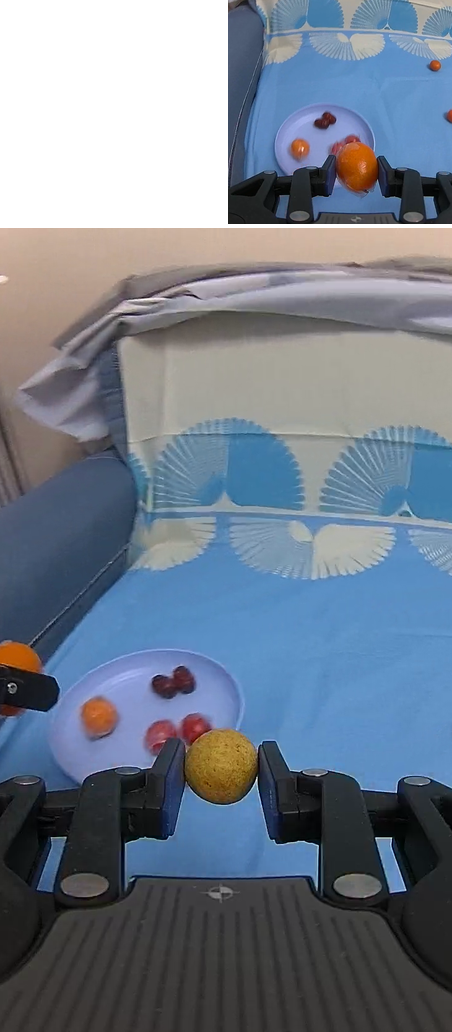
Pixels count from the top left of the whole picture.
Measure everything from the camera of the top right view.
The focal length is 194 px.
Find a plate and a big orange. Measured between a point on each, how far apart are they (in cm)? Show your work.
Plate: at (301, 119), depth ≈ 42.4 cm
Big orange: at (357, 166), depth ≈ 13.5 cm
Gap in the image plane ≈ 12.9 cm
Depth gap = 42.4 - 13.5 = 28.9 cm
Straight-line distance = √(gap in the image plane² + depth gap²) = √(12.9² + 28.9²) = 31.6 cm
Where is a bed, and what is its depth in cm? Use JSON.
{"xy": [415, 93], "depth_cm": 52.7}
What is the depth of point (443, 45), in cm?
72.9
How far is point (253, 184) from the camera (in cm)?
8.3
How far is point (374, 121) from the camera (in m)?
0.456
